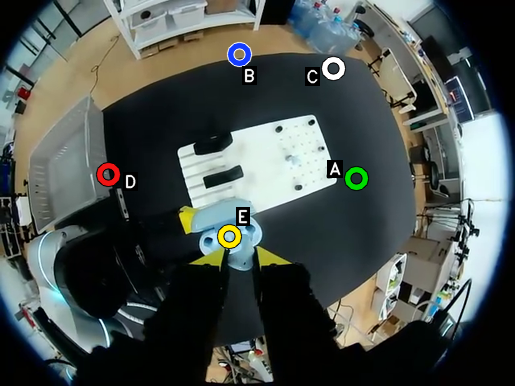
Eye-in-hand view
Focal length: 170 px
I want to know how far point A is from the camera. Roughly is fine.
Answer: about 35 centimeters
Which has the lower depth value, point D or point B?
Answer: point D
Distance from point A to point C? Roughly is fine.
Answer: about 32 centimeters
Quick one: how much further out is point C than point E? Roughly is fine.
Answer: about 23 centimeters
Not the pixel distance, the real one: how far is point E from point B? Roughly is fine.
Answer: about 148 centimeters
